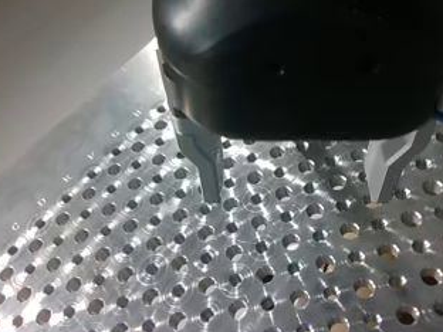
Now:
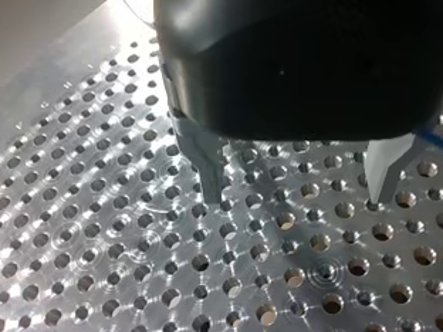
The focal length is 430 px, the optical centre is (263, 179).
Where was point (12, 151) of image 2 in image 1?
[85, 181]
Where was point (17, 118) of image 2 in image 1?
[89, 148]
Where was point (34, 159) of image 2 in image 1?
[110, 190]
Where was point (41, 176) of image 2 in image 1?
[119, 207]
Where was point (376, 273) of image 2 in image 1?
out of view
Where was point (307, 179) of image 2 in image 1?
[407, 206]
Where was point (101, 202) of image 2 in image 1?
[185, 233]
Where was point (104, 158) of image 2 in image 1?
[183, 187]
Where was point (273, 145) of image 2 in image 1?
[363, 170]
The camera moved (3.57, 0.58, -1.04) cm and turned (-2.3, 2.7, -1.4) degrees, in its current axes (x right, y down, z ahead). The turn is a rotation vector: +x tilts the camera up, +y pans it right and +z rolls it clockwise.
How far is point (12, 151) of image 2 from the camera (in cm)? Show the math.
Match in image 1: (85, 181)
Lens distortion: small
Without the rotation = (85, 181) rotated by (2.3, -2.7, 1.4) degrees = (61, 159)
Shift in x = 61 - 12 = 49 px
Pixels from centre = 61 - 263 = -202 px
Depth = (focal length * move right - pixels from centre * move ahead) / shift = (430 * 3.57 - (-202) * (-1.04)) / 49 = (1535.1 - 210.08) / 49 = 1325.02 / 49 = 27.0 cm
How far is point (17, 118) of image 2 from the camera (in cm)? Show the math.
Match in image 1: (89, 148)
Lens distortion: small
Without the rotation = (89, 148) rotated by (2.3, -2.7, 1.4) degrees = (65, 125)
Shift in x = 65 - 17 = 48 px
Pixels from centre = 65 - 263 = -198 px
Depth = (focal length * move right - pixels from centre * move ahead) / shift = (430 * 3.57 - (-198) * (-1.04)) / 48 = (1535.1 - 205.92) / 48 = 1329.18 / 48 = 27.7 cm
